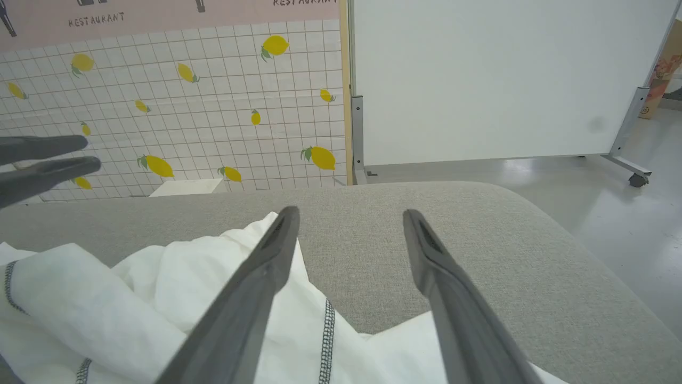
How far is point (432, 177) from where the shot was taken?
3.829 feet

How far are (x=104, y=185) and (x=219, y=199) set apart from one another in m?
0.918

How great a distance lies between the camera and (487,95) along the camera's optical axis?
0.972 m

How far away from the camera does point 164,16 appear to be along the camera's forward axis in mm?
702

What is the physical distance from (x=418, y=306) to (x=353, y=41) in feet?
2.867

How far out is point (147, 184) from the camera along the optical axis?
98.4 cm

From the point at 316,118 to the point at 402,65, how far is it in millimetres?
371

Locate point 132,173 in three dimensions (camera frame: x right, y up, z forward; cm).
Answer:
(-76.7, 6.9, 95.7)

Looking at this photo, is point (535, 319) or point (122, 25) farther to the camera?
point (122, 25)

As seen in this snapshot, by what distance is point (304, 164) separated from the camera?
0.935m

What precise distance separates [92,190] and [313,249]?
46.37 inches

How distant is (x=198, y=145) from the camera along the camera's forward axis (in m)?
0.901

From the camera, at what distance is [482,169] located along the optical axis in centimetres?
119.6

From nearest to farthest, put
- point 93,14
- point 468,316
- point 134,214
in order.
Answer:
1. point 468,316
2. point 134,214
3. point 93,14

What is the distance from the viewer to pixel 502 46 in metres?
0.886

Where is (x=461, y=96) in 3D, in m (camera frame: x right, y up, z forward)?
(0.461, 0.358, 0.974)

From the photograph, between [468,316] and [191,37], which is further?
[191,37]

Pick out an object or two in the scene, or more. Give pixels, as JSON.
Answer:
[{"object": "garment", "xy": [160, 298]}]
